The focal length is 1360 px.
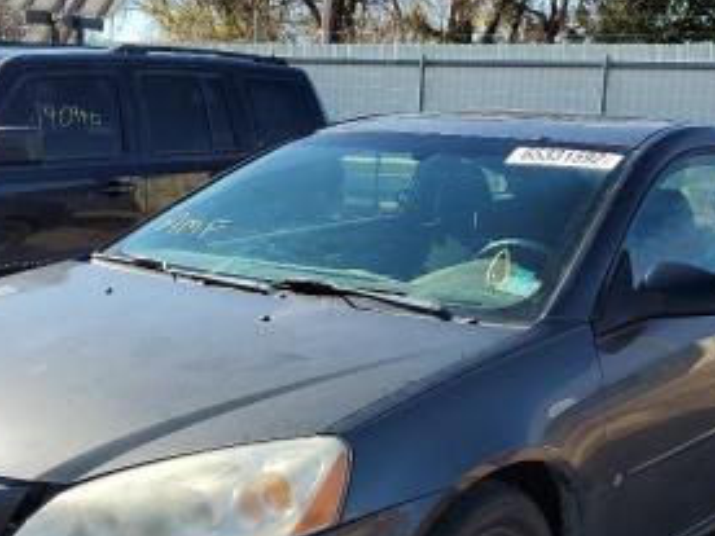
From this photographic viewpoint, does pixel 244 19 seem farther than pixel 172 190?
Yes

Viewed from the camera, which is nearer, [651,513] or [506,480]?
[506,480]

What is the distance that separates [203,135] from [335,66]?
13996 millimetres

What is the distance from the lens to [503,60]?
19925 millimetres

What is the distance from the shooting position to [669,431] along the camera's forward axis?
151 inches

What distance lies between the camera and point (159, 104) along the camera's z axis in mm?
7870

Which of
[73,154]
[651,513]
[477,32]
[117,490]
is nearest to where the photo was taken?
[117,490]

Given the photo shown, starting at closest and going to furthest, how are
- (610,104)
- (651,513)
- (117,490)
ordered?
(117,490), (651,513), (610,104)

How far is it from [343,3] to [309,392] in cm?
3898

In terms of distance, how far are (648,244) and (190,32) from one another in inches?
1607

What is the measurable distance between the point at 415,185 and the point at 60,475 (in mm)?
1850

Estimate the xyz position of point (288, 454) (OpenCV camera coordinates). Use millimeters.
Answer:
(-142, 384, 2787)

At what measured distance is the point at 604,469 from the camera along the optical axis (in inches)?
139

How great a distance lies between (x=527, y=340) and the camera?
11.2ft

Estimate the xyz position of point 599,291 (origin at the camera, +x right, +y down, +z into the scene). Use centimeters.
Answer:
(65, 6, 368)

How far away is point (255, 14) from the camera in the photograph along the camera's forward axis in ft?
138

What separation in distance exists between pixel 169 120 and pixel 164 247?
3.67 metres

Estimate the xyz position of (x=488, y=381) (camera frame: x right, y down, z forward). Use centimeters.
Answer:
(31, 27, 320)

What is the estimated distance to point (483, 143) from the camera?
173 inches

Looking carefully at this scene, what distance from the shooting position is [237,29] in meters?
42.7

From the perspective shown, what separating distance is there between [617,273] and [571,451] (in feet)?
2.02

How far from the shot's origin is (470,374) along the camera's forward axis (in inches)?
125

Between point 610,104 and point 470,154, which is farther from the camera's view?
point 610,104
